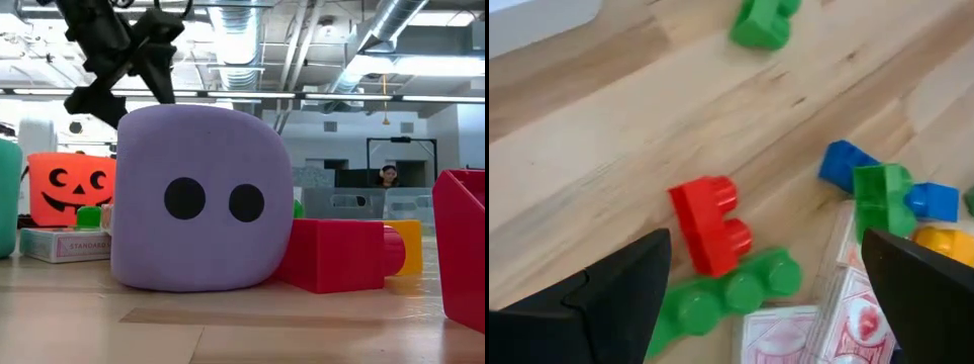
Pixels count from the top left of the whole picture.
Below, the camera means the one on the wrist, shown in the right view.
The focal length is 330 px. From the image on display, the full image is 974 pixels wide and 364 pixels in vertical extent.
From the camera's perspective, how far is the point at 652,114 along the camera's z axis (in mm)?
235

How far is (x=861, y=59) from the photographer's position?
309 mm

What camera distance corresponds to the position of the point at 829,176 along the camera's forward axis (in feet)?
0.89

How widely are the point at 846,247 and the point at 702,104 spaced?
16.3cm

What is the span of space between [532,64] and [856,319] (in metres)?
0.28

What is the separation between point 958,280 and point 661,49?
233mm

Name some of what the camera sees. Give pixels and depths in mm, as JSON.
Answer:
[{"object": "red brick", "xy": [710, 222], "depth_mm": 209}]

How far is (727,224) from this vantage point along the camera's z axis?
9.00 inches

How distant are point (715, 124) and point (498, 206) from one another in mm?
150

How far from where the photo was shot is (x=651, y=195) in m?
0.23

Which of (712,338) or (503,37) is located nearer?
(503,37)

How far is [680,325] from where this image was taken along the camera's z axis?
0.642 feet

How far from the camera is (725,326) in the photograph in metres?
0.24

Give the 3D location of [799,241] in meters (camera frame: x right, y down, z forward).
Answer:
(0.056, 0.050, 0.268)

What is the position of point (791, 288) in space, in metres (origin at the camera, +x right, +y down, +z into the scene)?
(0.042, 0.074, 0.224)

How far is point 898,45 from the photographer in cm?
32.9

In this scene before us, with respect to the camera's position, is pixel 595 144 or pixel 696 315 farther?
pixel 595 144

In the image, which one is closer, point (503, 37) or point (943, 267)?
point (943, 267)
